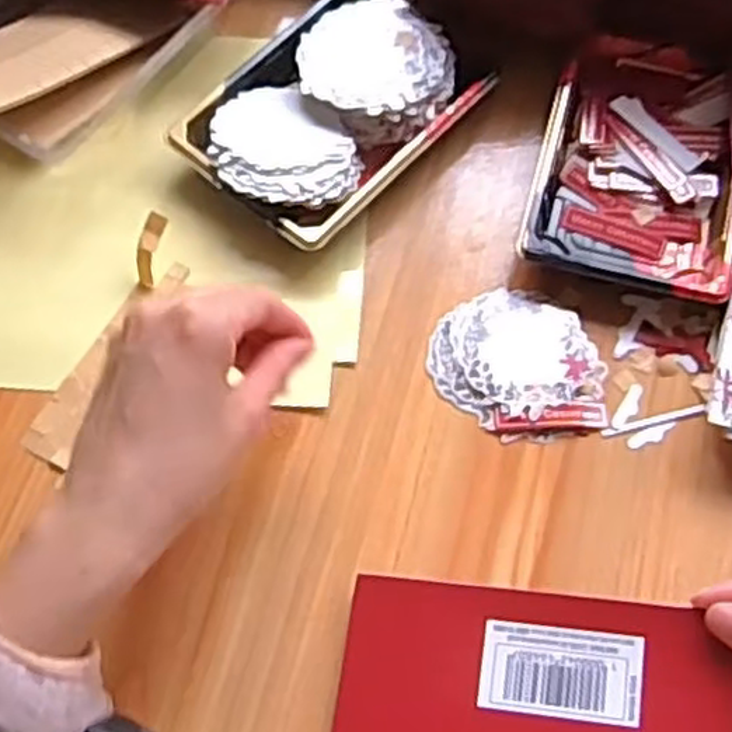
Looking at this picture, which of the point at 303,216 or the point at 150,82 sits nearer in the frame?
the point at 303,216

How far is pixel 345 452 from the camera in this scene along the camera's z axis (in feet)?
1.530

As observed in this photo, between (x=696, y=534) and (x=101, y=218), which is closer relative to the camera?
(x=696, y=534)

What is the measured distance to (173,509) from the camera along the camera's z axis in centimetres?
35.4

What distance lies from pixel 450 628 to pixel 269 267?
227 millimetres

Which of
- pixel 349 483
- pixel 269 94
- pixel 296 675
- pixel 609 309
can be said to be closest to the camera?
pixel 296 675

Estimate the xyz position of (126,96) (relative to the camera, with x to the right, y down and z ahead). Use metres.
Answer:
(-0.136, -0.150, 0.559)

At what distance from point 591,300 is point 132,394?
26.4cm

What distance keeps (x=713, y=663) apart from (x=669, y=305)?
202mm

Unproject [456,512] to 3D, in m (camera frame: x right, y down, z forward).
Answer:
(0.045, 0.074, 0.450)

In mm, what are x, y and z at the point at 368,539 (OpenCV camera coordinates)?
(1, 86, 443)

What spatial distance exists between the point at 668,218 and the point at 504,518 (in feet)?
0.666

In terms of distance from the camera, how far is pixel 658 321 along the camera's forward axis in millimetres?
500

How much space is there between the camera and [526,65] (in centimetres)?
55.7

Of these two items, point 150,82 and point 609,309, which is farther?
point 150,82

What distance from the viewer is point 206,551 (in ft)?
1.441

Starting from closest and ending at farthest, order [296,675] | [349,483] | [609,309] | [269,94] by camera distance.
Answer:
[296,675], [349,483], [609,309], [269,94]

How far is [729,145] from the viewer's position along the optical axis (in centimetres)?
53.0

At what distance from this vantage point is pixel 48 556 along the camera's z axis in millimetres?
340

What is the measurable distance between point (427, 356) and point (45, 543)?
226 millimetres

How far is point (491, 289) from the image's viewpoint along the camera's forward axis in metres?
0.512

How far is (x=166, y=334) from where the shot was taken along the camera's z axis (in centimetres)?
36.6

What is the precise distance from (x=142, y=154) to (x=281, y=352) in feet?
0.614
